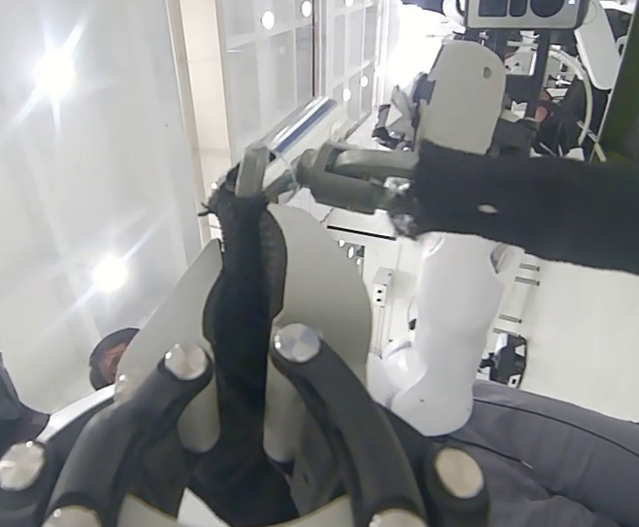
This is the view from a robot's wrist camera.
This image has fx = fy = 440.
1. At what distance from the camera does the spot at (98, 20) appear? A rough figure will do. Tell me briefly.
4.1 metres from the camera.
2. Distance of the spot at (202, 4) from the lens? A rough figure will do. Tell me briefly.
About 4.9 metres.
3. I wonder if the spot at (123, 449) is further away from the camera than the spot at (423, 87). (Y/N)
N
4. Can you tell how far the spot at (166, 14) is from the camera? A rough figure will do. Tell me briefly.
4.8 metres or so.
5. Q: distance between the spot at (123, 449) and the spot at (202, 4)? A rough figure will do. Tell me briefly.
~5.9 metres
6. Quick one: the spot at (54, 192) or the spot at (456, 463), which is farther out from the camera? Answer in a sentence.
The spot at (54, 192) is deeper.
